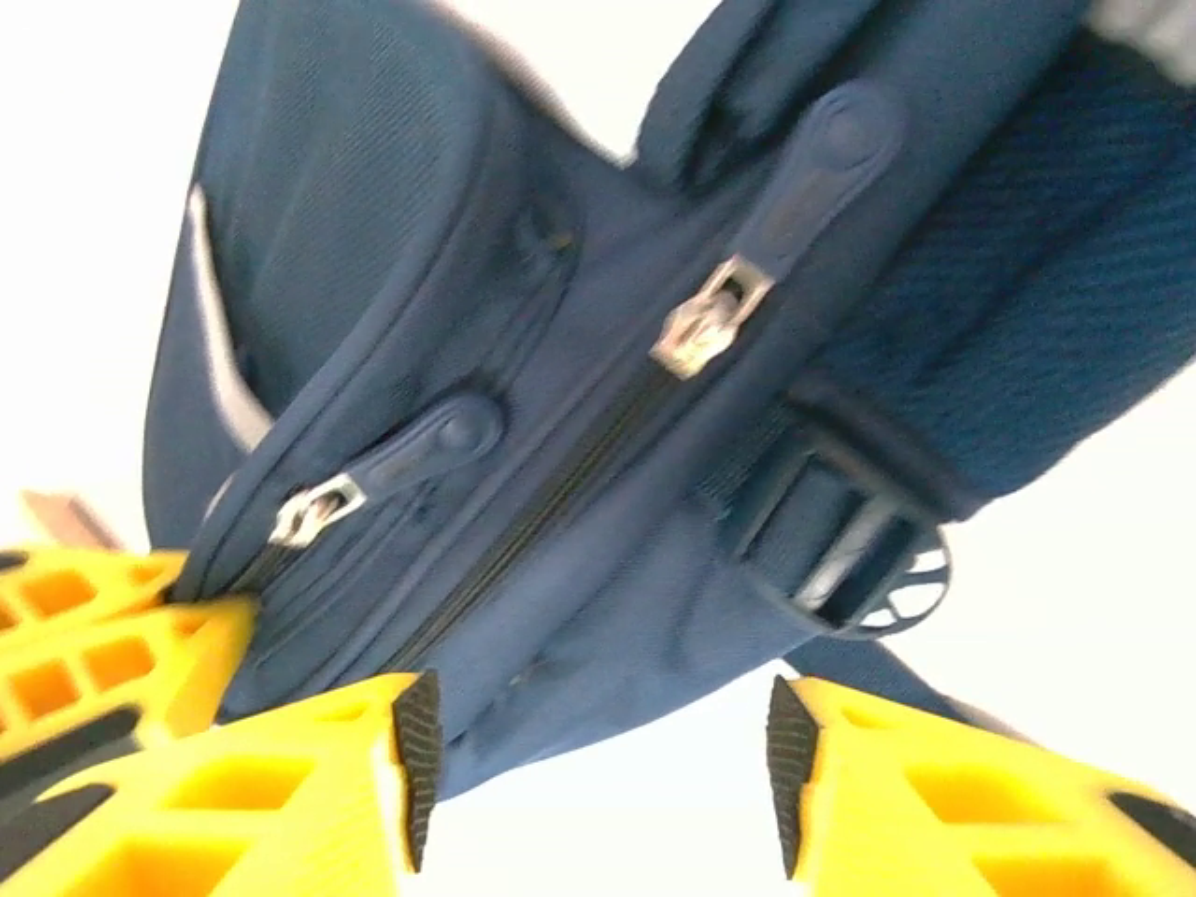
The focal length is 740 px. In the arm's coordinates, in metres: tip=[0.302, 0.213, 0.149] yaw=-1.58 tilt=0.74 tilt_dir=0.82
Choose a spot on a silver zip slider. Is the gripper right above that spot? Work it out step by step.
Silver zip slider: pixel (703, 326)
Where the gripper would land: (779, 621)
Offset right in the image ≈ -0.007 m
Offset up in the image ≈ 0.055 m
Image right, in the arm's axes = (cos(yaw), sin(yaw)) = (cos(-1.58), sin(-1.58)) = (-0.009, -1.000)
Image up, in the arm's axes = (-sin(yaw), cos(yaw)) = (1.000, -0.009)
Move = offset right × image right + offset up × image up = -0.007 × (-0.009, -1.000) + 0.055 × (1.000, -0.009) = (0.055, 0.007) m
Target = tip + move = (0.302, 0.213) + (0.055, 0.007) = (0.357, 0.220) m
Distance to move = √(0.055² + 0.007²) = 0.055 m
Lined up (within 0.02 m)? 0.055 ≥ 0.02, so no
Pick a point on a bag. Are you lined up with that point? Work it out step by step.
Bag: pixel (574, 434)
Where the gripper would land: (779, 621)
Offset right in the image ≈ -0.032 m
Offset up in the image ≈ 0.037 m
Image right, in the arm's axes = (cos(yaw), sin(yaw)) = (cos(-1.58), sin(-1.58)) = (-0.009, -1.000)
Image up, in the arm's axes = (-sin(yaw), cos(yaw)) = (1.000, -0.009)
Move = offset right × image right + offset up × image up = -0.032 × (-0.009, -1.000) + 0.037 × (1.000, -0.009) = (0.037, 0.032) m
Target = tip + move = (0.302, 0.213) + (0.037, 0.032) = (0.339, 0.245) m
Distance to move = √(0.037² + 0.032²) = 0.049 m
Lined up (within 0.02 m)? 0.049 ≥ 0.02, so no
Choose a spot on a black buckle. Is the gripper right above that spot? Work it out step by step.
Black buckle: pixel (869, 550)
Where the gripper would land: (779, 621)
Offset right in the image ≈ 0.017 m
Offset up in the image ≈ 0.015 m
Image right, in the arm's axes = (cos(yaw), sin(yaw)) = (cos(-1.58), sin(-1.58)) = (-0.009, -1.000)
Image up, in the arm's axes = (-sin(yaw), cos(yaw)) = (1.000, -0.009)
Move = offset right × image right + offset up × image up = 0.017 × (-0.009, -1.000) + 0.015 × (1.000, -0.009) = (0.015, -0.017) m
Target = tip + move = (0.302, 0.213) + (0.015, -0.017) = (0.317, 0.196) m
Distance to move = √(0.015² + (-0.017)²) = 0.023 m
Lined up (within 0.02 m)? 0.023 ≥ 0.02, so no
